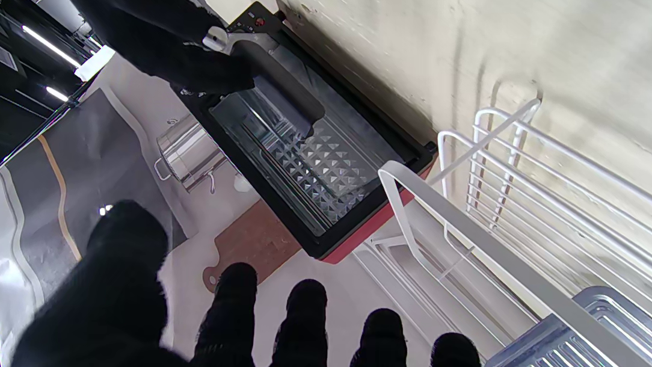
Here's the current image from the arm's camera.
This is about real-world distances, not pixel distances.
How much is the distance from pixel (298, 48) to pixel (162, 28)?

~0.241m

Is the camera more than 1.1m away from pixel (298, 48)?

No

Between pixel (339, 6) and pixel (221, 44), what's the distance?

~0.172m

